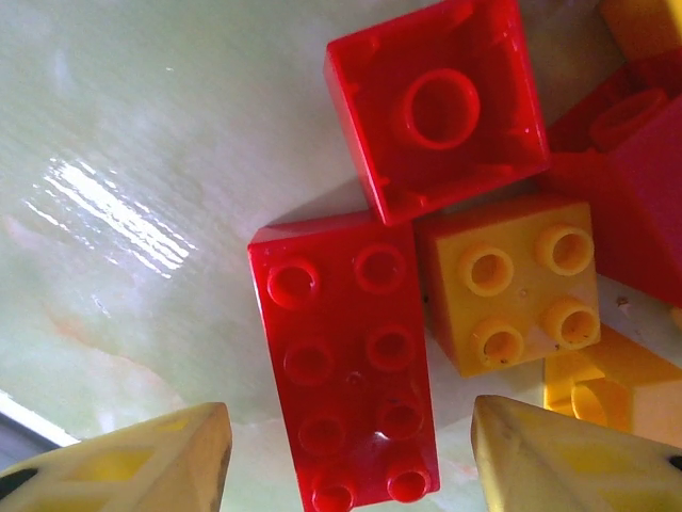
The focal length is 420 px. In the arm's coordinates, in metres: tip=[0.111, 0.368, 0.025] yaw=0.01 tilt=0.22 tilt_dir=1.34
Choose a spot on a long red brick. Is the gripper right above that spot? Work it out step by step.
Long red brick: pixel (346, 357)
Where the gripper would land: (351, 419)
Gap right in the image ≈ -0.001 m
Gap up in the image ≈ 0.017 m
Image right, in the arm's axes = (cos(yaw), sin(yaw)) = (cos(0.01), sin(0.01)) = (1.000, 0.010)
Image up, in the arm's axes = (-sin(yaw), cos(yaw)) = (-0.010, 1.000)
Move = gap right × image right + gap up × image up = -0.001 × (1.000, 0.010) + 0.017 × (-0.010, 1.000) = (-0.001, 0.017) m
Goal = tip + move = (0.111, 0.368) + (-0.001, 0.017) = (0.110, 0.385) m
Distance to move = √((-0.001)² + 0.017²) = 0.017 m
Lined up (within 0.02 m)? 0.017 < 0.02, so yes
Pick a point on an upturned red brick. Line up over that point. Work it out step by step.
Upturned red brick: pixel (437, 107)
Where the gripper would land: (351, 419)
Gap right in the image ≈ 0.017 m
Gap up in the image ≈ 0.066 m
Image right, in the arm's axes = (cos(yaw), sin(yaw)) = (cos(0.01), sin(0.01)) = (1.000, 0.010)
Image up, in the arm's axes = (-sin(yaw), cos(yaw)) = (-0.010, 1.000)
Move = gap right × image right + gap up × image up = 0.017 × (1.000, 0.010) + 0.066 × (-0.010, 1.000) = (0.016, 0.066) m
Goal = tip + move = (0.111, 0.368) + (0.016, 0.066) = (0.127, 0.434) m
Distance to move = √(0.016² + 0.066²) = 0.068 m
Lined up already (within 0.02 m)? 0.068 ≥ 0.02, so no
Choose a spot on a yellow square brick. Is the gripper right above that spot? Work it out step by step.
Yellow square brick: pixel (512, 283)
Where the gripper would land: (351, 419)
Gap right in the image ≈ 0.032 m
Gap up in the image ≈ 0.033 m
Image right, in the arm's axes = (cos(yaw), sin(yaw)) = (cos(0.01), sin(0.01)) = (1.000, 0.010)
Image up, in the arm's axes = (-sin(yaw), cos(yaw)) = (-0.010, 1.000)
Move = gap right × image right + gap up × image up = 0.032 × (1.000, 0.010) + 0.033 × (-0.010, 1.000) = (0.032, 0.033) m
Goal = tip + move = (0.111, 0.368) + (0.032, 0.033) = (0.143, 0.401) m
Distance to move = √(0.032² + 0.033²) = 0.046 m
Lined up (within 0.02 m)? 0.046 ≥ 0.02, so no
